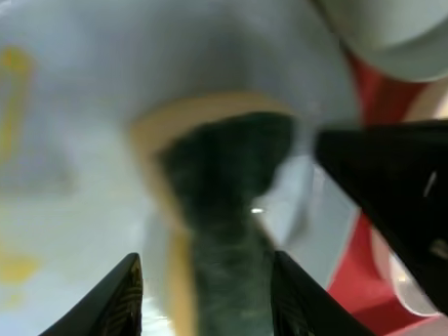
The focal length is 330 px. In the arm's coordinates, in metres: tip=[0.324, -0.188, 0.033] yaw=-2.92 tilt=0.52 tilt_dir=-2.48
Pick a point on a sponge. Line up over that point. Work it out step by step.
Sponge: at (218, 213)
Going straight down, the gripper lands at: (181, 241)
Gap right in the image: about 0.010 m
Gap up in the image: about 0.011 m
Image right, in the arm's axes = (cos(yaw), sin(yaw)) = (cos(-2.92), sin(-2.92)) = (-0.976, -0.220)
Image up, in the arm's axes = (-sin(yaw), cos(yaw)) = (0.220, -0.976)
Move = gap right * image right + gap up * image up = 0.010 * (-0.976, -0.220) + 0.011 * (0.220, -0.976) = (-0.007, -0.013) m
New position = tip + move = (0.324, -0.188) + (-0.007, -0.013) = (0.317, -0.201) m
Distance to move = sqrt((-0.007)^2 + (-0.013)^2) = 0.015 m
Already lined up (within 0.02 m)? 0.015 < 0.02, so yes
